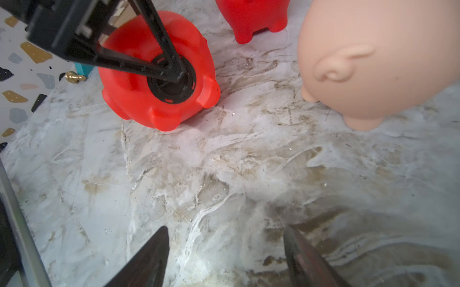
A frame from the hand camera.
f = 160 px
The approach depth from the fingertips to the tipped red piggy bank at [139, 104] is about 0.083 m.
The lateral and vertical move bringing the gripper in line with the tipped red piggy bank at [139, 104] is 0.081 m left and 0.051 m up.
